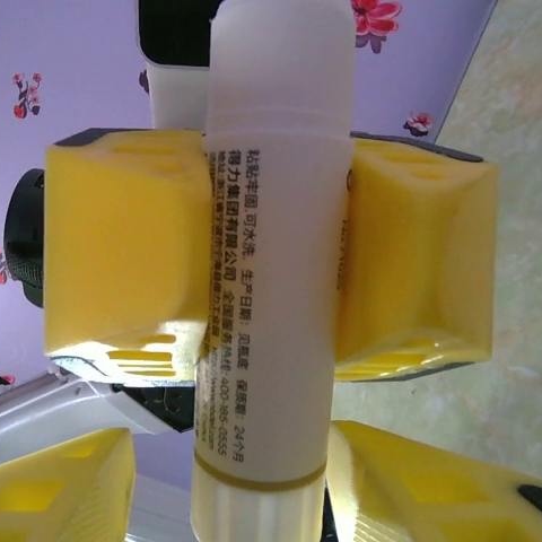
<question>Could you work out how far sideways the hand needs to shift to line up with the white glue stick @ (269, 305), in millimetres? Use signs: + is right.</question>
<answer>5</answer>
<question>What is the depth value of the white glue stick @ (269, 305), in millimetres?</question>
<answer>63</answer>
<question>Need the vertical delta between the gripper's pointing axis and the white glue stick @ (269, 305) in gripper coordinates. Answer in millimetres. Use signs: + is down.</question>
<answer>-41</answer>
